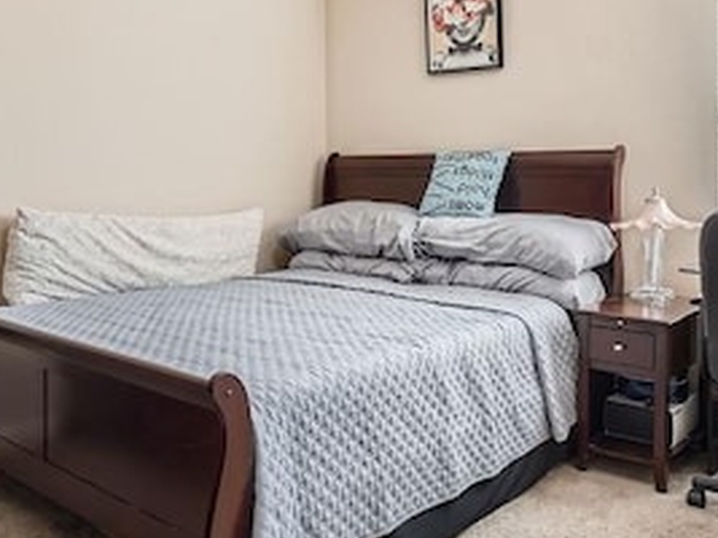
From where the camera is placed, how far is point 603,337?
310cm

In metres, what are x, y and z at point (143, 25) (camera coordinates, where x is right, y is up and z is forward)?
(-1.01, 1.13, 3.51)

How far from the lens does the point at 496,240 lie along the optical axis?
3385mm

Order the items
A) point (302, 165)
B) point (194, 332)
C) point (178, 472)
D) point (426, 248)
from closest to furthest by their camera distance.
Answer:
point (178, 472) → point (194, 332) → point (426, 248) → point (302, 165)

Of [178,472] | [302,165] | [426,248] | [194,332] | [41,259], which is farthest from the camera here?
[302,165]

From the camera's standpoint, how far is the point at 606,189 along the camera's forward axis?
3.54 metres

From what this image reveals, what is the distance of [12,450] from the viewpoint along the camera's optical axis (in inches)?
101

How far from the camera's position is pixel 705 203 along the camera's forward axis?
3.38 m

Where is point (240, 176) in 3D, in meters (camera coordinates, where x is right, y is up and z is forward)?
(-0.63, 0.50, 4.08)

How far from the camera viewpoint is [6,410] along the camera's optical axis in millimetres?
2578

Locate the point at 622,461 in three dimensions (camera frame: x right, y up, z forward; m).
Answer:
(0.99, -0.72, 3.22)

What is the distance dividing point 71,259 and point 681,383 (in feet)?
8.04

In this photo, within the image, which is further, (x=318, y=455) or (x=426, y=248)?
(x=426, y=248)

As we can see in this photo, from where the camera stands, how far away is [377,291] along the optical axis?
3.32 metres

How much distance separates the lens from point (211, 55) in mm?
3839

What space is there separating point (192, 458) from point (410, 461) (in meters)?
0.67

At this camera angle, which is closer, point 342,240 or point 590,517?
point 590,517

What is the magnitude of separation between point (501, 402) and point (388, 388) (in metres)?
0.62

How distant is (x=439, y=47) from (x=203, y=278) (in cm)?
170

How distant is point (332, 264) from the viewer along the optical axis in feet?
12.8

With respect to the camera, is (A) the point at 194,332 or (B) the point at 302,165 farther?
(B) the point at 302,165

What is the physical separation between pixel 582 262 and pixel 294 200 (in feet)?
5.77

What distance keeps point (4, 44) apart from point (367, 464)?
2.18 metres
